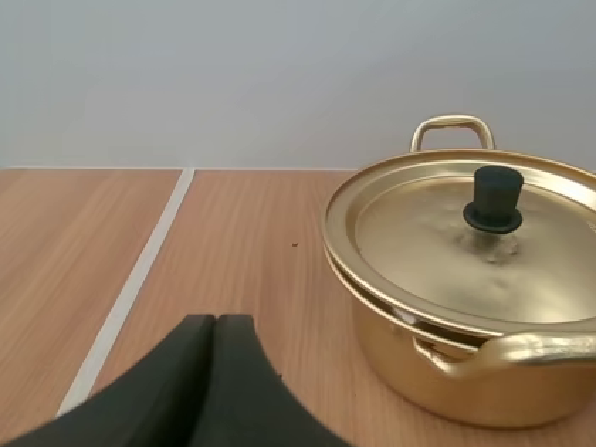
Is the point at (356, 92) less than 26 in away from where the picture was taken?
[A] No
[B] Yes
[B] Yes
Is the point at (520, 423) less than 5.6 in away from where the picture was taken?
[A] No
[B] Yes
[A] No
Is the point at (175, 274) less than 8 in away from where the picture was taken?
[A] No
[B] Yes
[A] No
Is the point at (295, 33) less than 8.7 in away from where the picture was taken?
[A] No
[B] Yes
[A] No
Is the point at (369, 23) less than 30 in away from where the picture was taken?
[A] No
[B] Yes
[B] Yes
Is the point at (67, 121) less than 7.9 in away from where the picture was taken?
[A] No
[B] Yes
[A] No
